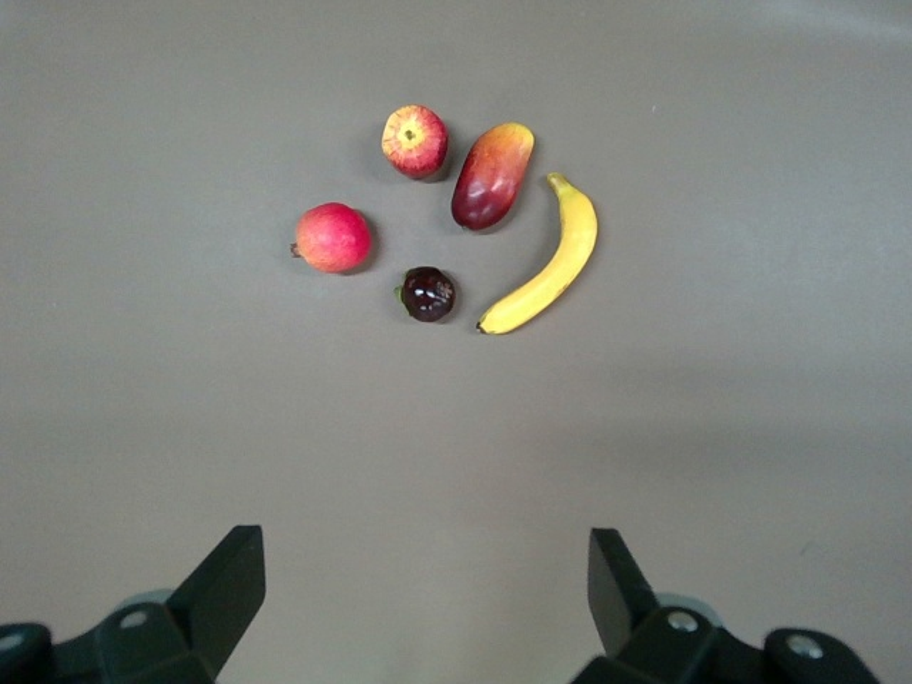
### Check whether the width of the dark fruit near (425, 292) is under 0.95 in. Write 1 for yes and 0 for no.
0

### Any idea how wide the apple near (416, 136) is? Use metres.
0.068 m

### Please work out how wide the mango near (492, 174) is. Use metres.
0.064 m

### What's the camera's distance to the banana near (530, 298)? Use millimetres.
593 mm

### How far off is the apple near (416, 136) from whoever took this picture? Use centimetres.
56.3 cm

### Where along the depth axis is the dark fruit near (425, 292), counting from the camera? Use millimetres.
589 mm

